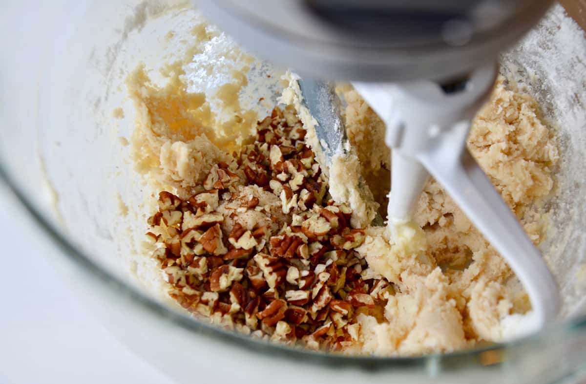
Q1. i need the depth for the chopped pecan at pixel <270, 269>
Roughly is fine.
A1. 32 centimeters

